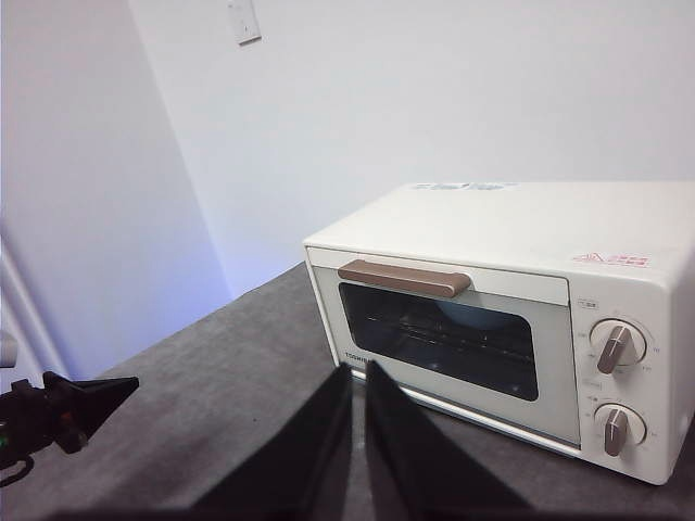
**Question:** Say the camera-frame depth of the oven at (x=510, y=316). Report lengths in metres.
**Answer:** 0.40 metres

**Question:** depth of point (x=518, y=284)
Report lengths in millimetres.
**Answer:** 382 millimetres

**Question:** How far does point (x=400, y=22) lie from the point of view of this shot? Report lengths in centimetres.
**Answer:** 79 centimetres

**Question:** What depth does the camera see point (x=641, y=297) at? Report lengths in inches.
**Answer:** 13 inches

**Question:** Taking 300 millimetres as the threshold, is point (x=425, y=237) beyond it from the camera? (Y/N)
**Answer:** Y

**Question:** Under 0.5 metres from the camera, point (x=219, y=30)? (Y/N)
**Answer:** N

